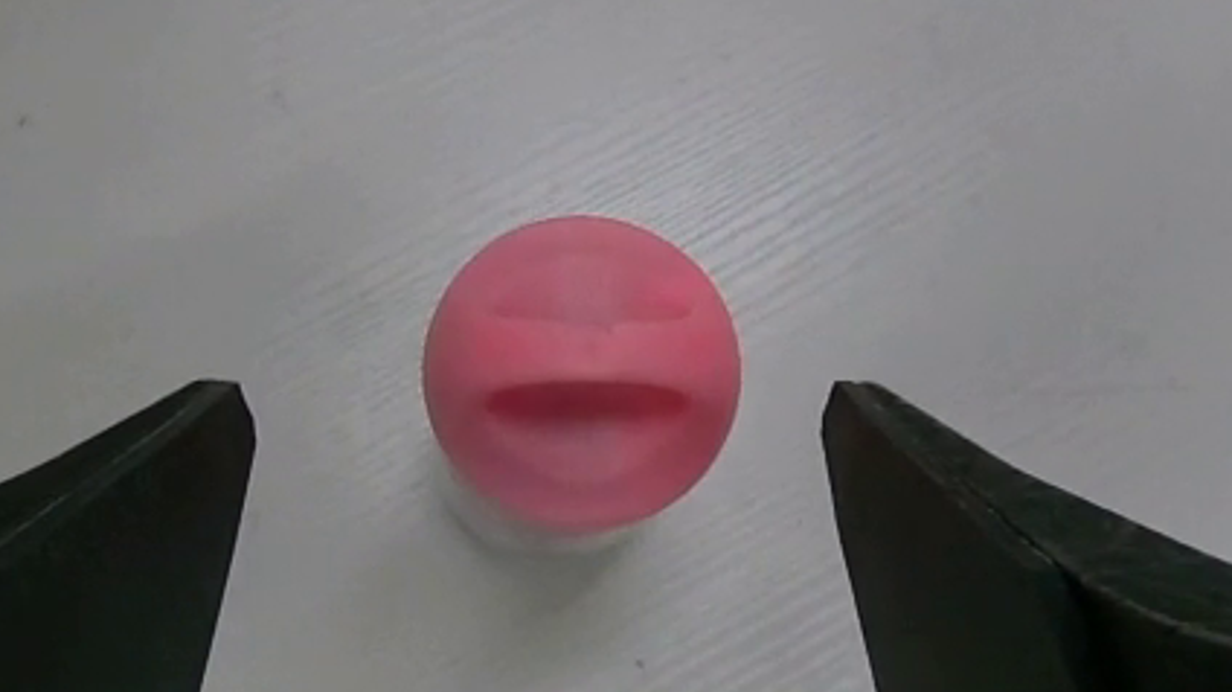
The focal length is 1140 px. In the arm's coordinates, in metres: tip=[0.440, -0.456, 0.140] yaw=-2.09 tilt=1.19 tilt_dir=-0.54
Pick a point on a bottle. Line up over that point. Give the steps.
Bottle: at (582, 376)
Going straight down, the gripper lands at: (533, 404)
Offset right in the image: about 0.005 m
Offset up in the image: about 0.002 m
Image right, in the arm's axes = (cos(yaw), sin(yaw)) = (cos(-2.09), sin(-2.09)) = (-0.496, -0.868)
Image up, in the arm's axes = (-sin(yaw), cos(yaw)) = (0.868, -0.496)
Move = offset right * image right + offset up * image up = 0.005 * (-0.496, -0.868) + 0.002 * (0.868, -0.496) = (-0.001, -0.005) m
Target = tip + move = (0.440, -0.456) + (-0.001, -0.005) = (0.439, -0.461) m
Length of the move = sqrt((-0.001)^2 + (-0.005)^2) = 0.005 m
Lined up already (within 0.02 m)? 0.005 < 0.02, so yes
